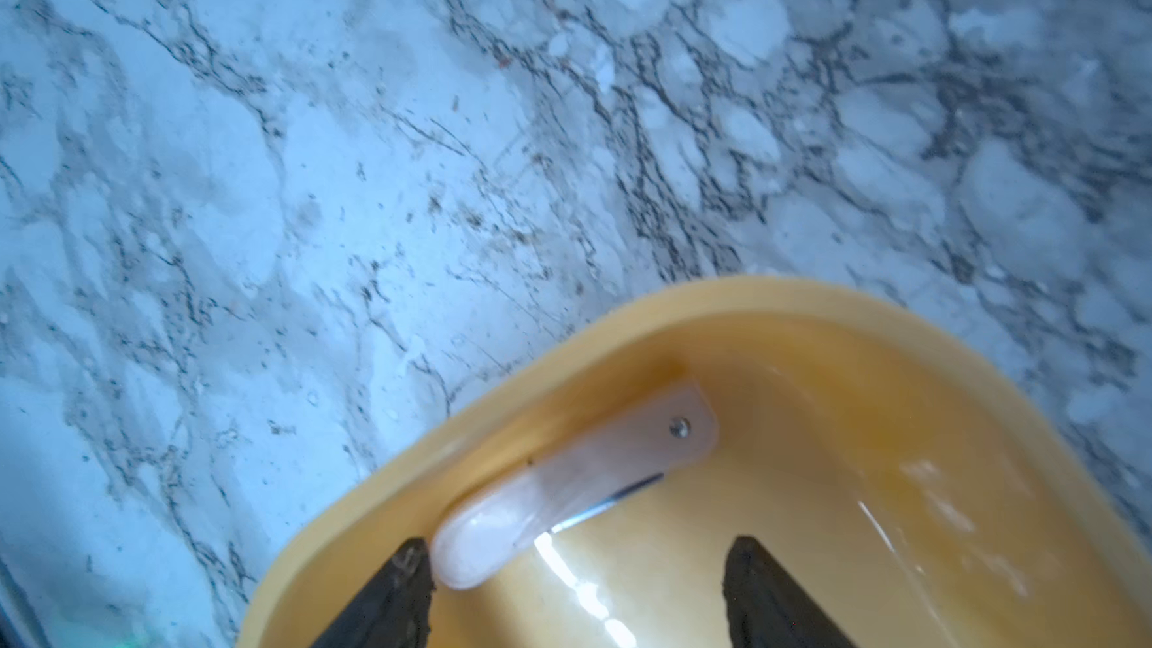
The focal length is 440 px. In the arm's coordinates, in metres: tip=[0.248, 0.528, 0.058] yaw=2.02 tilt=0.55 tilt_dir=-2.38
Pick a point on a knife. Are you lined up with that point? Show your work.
Knife: pixel (590, 476)
Going straight down, the gripper lands at: (592, 506)
Error right in the image: about -0.001 m
Error up in the image: about 0.008 m
Image right, in the arm's axes = (cos(yaw), sin(yaw)) = (cos(2.02), sin(2.02)) = (-0.434, 0.901)
Image up, in the arm's axes = (-sin(yaw), cos(yaw)) = (-0.901, -0.434)
Move = error right * image right + error up * image up = -0.001 * (-0.434, 0.901) + 0.008 * (-0.901, -0.434) = (-0.007, -0.004) m
Goal = tip + move = (0.248, 0.528) + (-0.007, -0.004) = (0.241, 0.524) m
Distance to move = sqrt((-0.007)^2 + (-0.004)^2) = 0.008 m
Lined up (within 0.02 m)? 0.008 < 0.02, so yes
